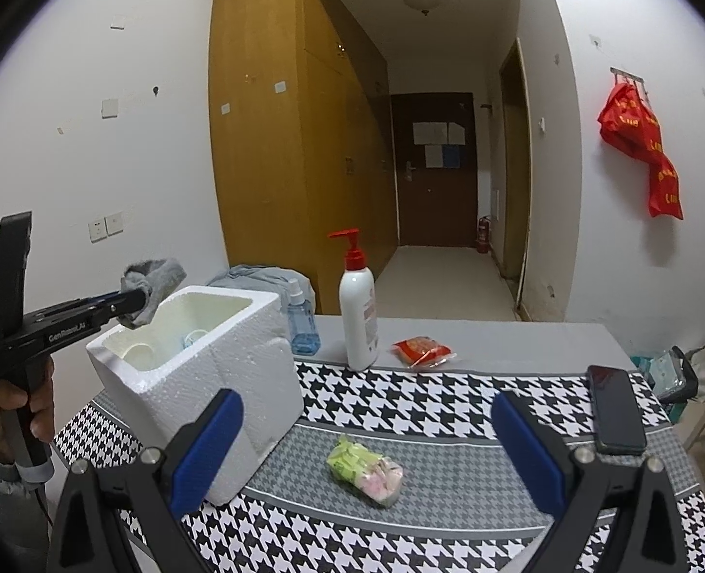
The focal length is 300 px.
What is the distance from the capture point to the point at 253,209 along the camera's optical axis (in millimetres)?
1562

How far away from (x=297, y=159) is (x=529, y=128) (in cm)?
151.1

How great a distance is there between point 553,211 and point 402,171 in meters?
2.602

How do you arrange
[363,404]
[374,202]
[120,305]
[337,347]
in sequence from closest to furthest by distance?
[120,305] < [363,404] < [337,347] < [374,202]

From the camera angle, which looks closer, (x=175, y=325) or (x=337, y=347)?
(x=175, y=325)

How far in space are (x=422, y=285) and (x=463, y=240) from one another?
4.733ft

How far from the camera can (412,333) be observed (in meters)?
0.514

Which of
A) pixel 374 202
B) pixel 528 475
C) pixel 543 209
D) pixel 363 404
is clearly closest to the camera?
pixel 528 475

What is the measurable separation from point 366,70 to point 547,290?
8.056ft

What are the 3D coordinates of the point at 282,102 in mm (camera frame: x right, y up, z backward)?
(-362, 936, -1282)

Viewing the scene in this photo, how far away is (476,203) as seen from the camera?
11.443 ft

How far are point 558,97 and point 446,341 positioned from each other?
1.412 metres

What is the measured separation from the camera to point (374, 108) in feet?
8.575

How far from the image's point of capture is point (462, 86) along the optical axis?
295.5 centimetres

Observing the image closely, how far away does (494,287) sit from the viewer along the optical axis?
8.220 ft

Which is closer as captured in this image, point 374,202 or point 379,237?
point 374,202

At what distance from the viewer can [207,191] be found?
1.509 m

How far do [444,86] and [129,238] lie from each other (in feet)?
12.177

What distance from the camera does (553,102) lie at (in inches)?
41.48

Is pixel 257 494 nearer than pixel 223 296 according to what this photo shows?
Yes

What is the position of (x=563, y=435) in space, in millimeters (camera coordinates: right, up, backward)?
(247, -171, -252)

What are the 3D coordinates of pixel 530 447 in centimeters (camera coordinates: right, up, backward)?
(5.4, -4.8, -6.9)

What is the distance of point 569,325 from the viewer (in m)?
0.464
